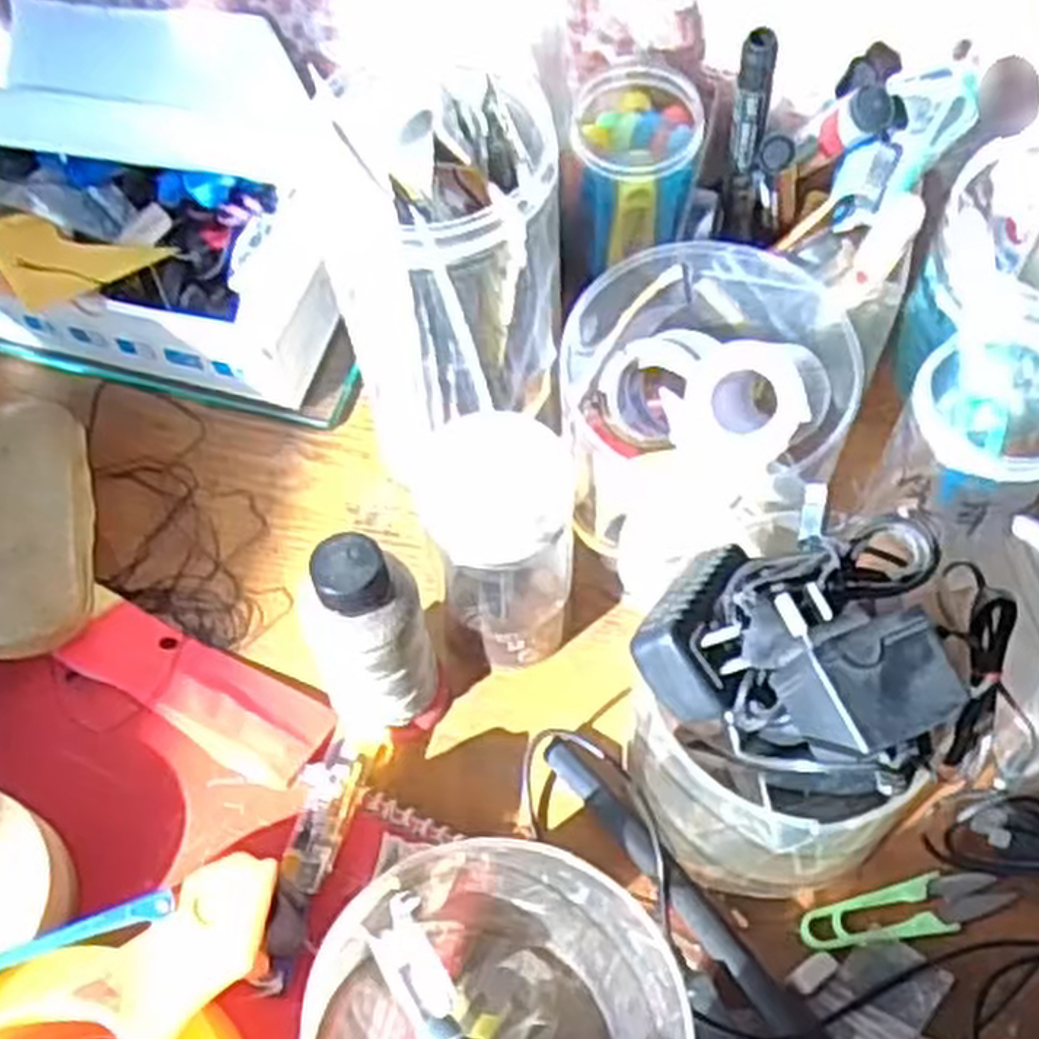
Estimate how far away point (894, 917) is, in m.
0.497
